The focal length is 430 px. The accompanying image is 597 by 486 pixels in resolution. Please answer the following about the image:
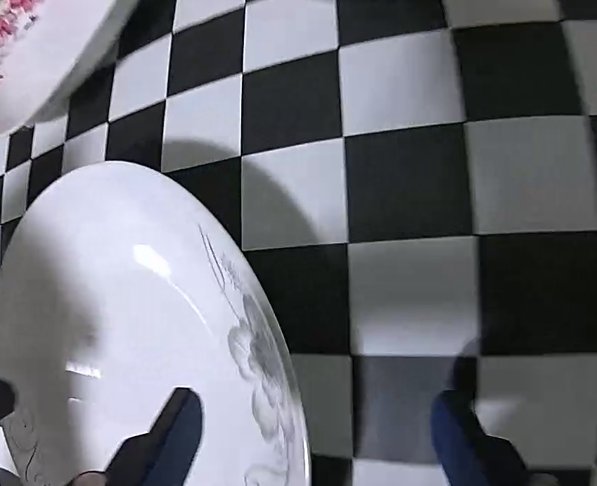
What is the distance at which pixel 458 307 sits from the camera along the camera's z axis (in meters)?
0.122

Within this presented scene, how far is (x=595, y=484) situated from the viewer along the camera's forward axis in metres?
0.096

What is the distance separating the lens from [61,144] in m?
0.218

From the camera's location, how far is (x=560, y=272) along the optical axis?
0.110 metres

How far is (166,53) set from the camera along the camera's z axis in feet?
0.609

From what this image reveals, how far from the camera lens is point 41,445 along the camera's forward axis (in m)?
0.192

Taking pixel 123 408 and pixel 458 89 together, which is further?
pixel 123 408

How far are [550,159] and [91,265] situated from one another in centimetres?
19.0

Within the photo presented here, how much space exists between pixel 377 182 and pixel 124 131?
0.417 ft

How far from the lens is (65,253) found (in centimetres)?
18.7

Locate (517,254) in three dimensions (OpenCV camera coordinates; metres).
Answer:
(0.064, 0.002, 0.116)

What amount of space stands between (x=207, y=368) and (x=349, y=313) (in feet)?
0.201

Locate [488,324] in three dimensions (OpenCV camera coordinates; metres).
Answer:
(0.056, 0.023, 0.118)

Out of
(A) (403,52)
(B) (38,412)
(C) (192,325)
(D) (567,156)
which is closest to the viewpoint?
(D) (567,156)

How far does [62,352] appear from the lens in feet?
0.649

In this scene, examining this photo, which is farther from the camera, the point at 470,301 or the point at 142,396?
the point at 142,396

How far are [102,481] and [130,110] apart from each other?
0.168 metres

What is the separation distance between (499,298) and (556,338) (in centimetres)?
2.2

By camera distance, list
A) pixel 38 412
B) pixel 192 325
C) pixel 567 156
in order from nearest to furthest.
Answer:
1. pixel 567 156
2. pixel 192 325
3. pixel 38 412

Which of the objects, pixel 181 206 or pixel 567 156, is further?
pixel 181 206

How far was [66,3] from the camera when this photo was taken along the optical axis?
0.785 feet

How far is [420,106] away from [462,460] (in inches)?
4.12

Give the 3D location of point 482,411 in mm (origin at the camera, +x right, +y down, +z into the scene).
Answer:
(56, 50, 116)
